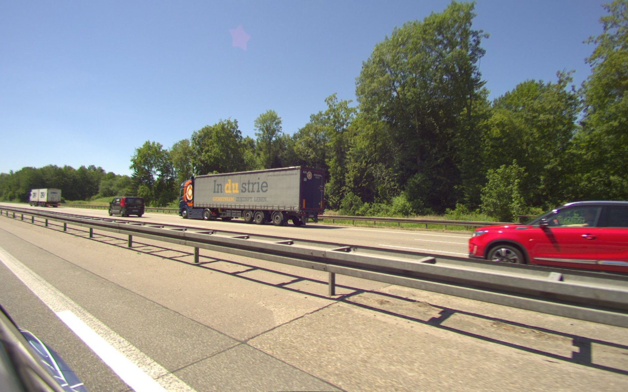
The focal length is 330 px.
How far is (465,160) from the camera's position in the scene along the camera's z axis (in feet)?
144

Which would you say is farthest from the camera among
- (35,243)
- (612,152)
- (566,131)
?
(566,131)

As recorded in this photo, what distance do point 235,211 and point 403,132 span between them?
94.5 ft

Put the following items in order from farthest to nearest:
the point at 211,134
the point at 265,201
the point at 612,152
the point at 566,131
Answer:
the point at 211,134, the point at 566,131, the point at 612,152, the point at 265,201

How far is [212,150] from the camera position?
6929cm

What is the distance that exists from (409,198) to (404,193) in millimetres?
2823

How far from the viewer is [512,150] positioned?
123 ft

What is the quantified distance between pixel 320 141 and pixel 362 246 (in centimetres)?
4719

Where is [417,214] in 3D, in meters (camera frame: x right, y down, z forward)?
(14.45, 2.49, 43.51)

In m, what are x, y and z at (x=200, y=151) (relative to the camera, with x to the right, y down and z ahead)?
(-25.33, -9.82, 76.27)

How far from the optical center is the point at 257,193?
24424 millimetres

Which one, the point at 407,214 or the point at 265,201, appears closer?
the point at 265,201

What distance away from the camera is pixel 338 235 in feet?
54.4

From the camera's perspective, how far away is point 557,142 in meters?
35.7

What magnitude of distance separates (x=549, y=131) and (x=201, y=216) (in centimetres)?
4343

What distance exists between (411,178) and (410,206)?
13.9ft

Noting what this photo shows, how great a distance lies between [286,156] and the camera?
7244 cm

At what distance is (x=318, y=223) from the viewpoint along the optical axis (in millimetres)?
23086

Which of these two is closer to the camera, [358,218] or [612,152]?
[358,218]

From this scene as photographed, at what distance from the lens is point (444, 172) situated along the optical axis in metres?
45.2

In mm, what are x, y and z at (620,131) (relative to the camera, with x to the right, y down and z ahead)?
(30453, -6006, 31946)

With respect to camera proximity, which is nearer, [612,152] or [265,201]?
[265,201]

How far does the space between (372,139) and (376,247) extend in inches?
1969
